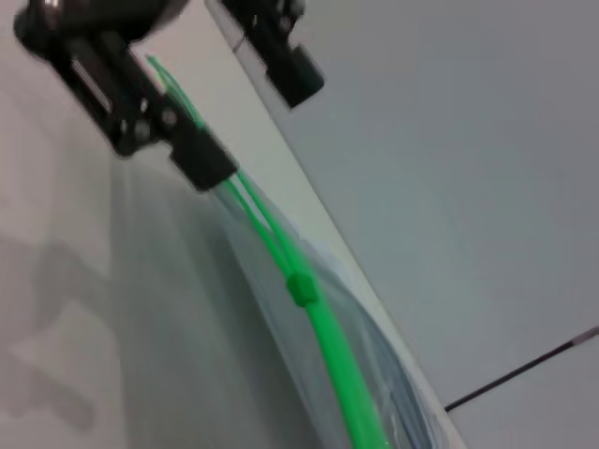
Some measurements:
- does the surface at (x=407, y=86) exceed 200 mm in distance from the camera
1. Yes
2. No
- 1. Yes
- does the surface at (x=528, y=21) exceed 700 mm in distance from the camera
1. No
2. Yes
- 1. No
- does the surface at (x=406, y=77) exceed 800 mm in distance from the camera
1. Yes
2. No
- 2. No
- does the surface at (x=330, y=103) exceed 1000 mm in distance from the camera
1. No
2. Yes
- 1. No
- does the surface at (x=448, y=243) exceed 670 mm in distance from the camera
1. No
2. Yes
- 1. No
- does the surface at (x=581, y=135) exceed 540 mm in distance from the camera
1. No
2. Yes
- 1. No
